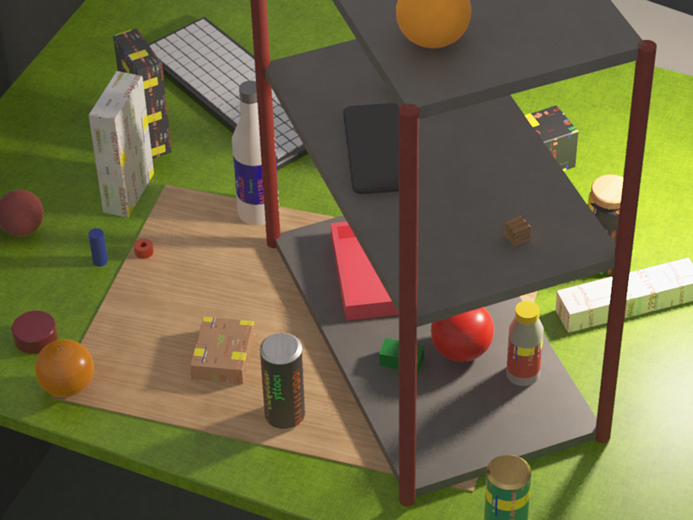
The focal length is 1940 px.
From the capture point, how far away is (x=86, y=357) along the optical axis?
2.534 meters

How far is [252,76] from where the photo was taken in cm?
300.1

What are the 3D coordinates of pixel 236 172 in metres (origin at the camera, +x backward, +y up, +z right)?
(-2.736, 0.122, -0.155)

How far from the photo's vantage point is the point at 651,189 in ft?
9.279

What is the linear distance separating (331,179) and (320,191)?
0.472 m

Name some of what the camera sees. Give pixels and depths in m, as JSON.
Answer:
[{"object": "cylinder", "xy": [97, 247], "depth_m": 2.710}, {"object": "box", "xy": [641, 295], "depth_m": 2.625}]

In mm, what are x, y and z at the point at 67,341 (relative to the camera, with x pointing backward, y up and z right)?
(-2544, -106, -365)

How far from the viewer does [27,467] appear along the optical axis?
11.368ft

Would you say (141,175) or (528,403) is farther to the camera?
(141,175)

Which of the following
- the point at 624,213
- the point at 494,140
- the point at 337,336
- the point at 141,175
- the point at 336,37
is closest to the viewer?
the point at 624,213

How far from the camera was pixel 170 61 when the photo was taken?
3.032 m

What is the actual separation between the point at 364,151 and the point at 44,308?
0.563 m

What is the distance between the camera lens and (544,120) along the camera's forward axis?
2832 millimetres

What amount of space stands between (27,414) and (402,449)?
525mm

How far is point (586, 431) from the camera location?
2.482 metres

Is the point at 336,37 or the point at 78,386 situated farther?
the point at 336,37

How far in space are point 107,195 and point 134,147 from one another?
3.14 inches

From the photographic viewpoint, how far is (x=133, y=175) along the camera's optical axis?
279.1 cm
